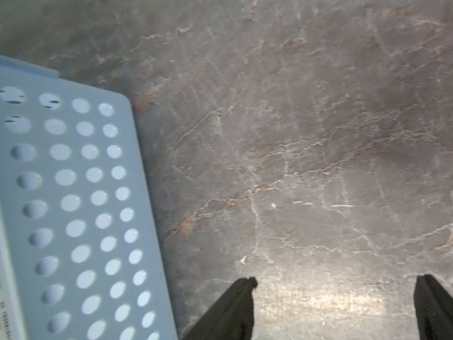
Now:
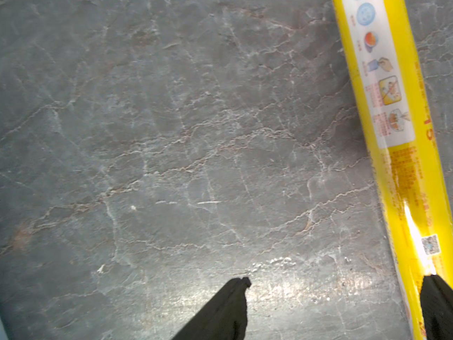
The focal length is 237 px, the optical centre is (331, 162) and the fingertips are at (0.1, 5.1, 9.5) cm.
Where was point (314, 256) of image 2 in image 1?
out of view
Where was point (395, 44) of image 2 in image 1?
out of view
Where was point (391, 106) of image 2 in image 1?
out of view
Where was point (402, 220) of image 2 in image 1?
out of view
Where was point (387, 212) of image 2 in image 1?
out of view
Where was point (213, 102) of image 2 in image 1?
[353, 104]
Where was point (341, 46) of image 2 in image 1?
out of view
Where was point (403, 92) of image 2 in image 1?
out of view
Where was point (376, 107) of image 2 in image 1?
out of view
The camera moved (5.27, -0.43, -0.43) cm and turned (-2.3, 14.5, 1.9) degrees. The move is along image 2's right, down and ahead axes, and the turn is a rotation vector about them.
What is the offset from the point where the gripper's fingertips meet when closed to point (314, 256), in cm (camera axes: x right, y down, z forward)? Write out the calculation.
In image 1: out of view, so can't triangulate
Depth ≈ 17.0 cm
Right of the camera ≈ -1.2 cm
Down from the camera ≈ 6.3 cm
From the fingertips = (right, down, depth) - fingertips = (-1.2, 6.3, 17.0) - (0.1, 5.1, 9.5) = (-1.3, 1.2, 7.5) cm
Between the fingers? no
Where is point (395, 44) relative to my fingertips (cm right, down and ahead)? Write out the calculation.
In image 1: out of view, so can't triangulate
Depth ≈ 12.5 cm
Right of the camera ≈ 3.3 cm
Down from the camera ≈ -5.7 cm
From the fingertips = (right, down, depth) - fingertips = (3.3, -5.7, 12.5) - (0.1, 5.1, 9.5) = (3.2, -10.8, 3.0) cm
Between the fingers? no
